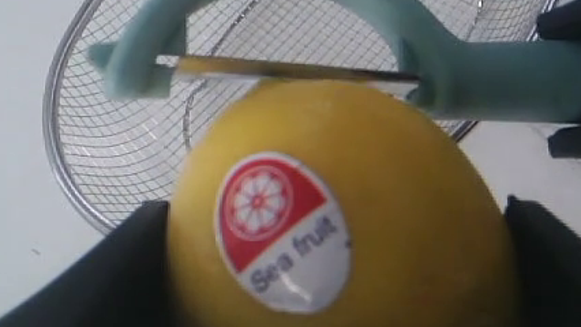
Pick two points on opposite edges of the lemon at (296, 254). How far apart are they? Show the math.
Actual size ~ 5.4 cm
Opposite edges: (168, 254), (513, 254)
Size in pixels = 513 - 168 = 345 px
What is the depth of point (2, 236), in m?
0.36
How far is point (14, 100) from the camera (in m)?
0.41
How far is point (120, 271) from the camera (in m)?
0.10
